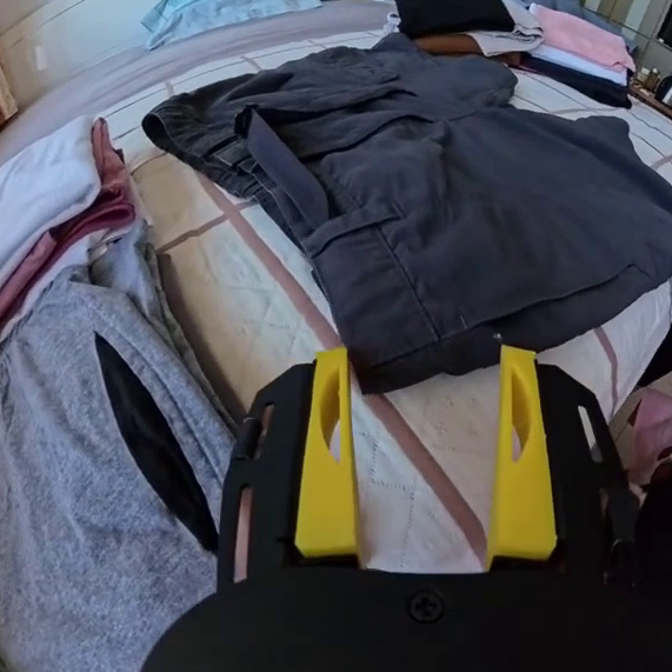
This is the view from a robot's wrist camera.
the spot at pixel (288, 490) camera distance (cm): 7
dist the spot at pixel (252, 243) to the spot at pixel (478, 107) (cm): 37
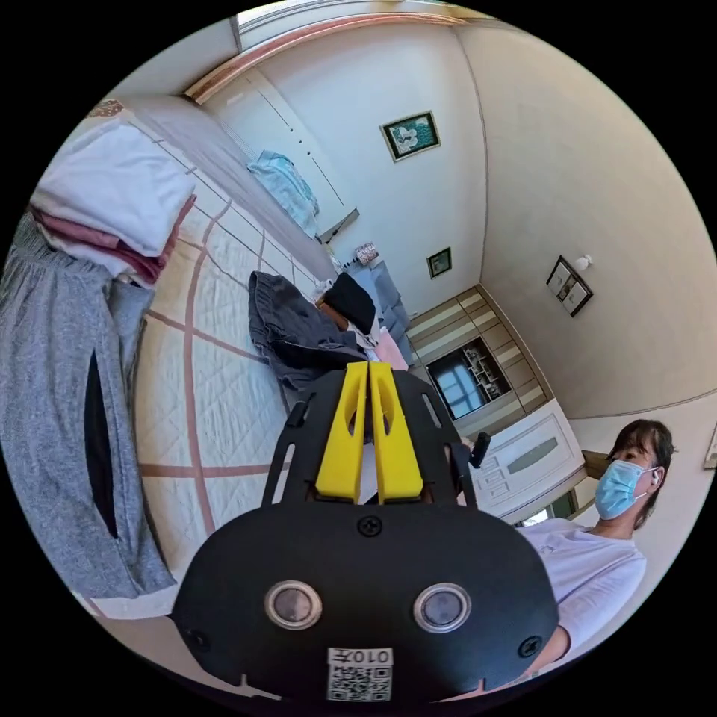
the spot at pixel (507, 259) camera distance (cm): 279
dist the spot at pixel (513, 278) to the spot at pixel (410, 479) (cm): 425
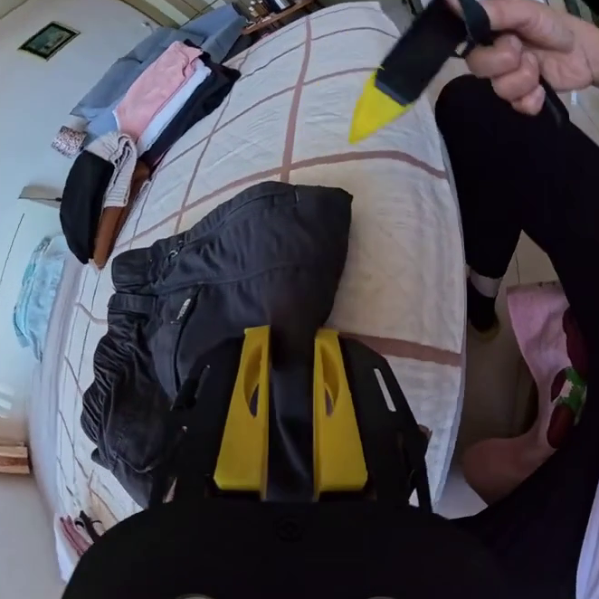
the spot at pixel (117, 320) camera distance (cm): 26
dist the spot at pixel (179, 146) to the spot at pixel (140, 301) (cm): 47
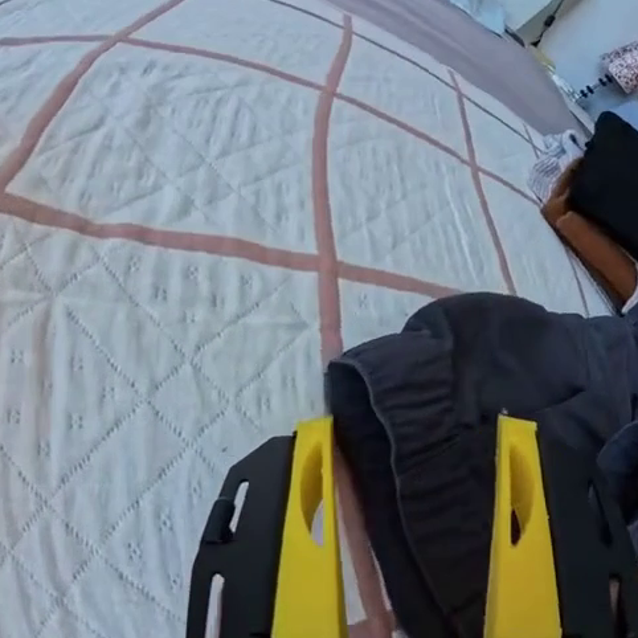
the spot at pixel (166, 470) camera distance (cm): 14
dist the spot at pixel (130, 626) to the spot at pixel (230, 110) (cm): 31
